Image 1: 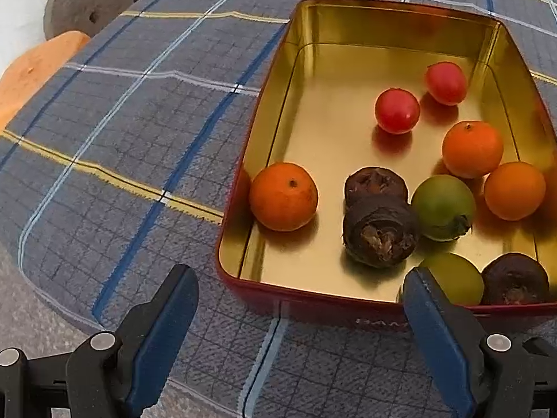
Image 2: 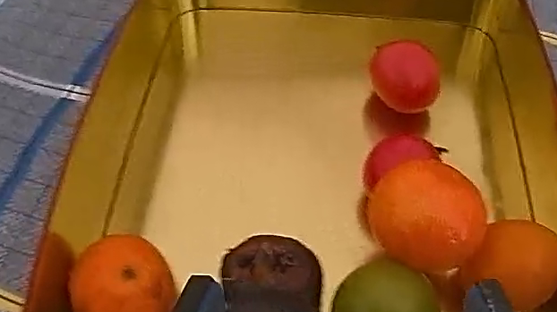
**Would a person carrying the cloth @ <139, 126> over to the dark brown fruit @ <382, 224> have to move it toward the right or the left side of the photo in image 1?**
right

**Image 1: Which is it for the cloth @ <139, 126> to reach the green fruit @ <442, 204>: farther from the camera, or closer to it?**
closer

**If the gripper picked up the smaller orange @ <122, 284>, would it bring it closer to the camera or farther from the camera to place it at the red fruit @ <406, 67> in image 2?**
farther

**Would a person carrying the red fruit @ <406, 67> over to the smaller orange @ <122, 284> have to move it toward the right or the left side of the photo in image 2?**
left

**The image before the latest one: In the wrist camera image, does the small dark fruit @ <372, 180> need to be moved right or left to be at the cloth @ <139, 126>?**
left

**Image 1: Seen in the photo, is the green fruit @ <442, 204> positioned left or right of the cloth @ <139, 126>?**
right

